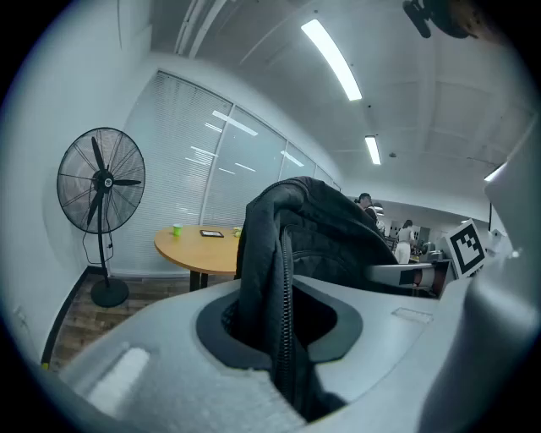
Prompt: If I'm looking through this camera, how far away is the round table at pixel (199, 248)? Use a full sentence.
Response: The range from the camera to the round table at pixel (199, 248) is 80.9 centimetres.

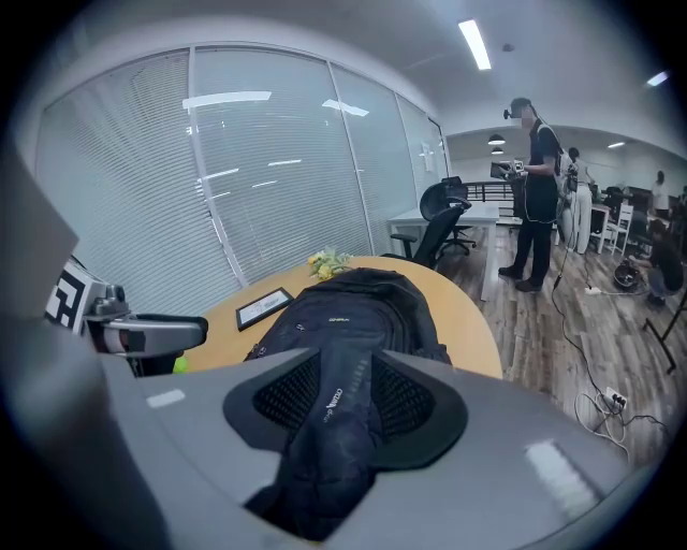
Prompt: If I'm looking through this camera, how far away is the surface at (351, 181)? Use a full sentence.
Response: The range from the camera to the surface at (351, 181) is 123.6 centimetres.

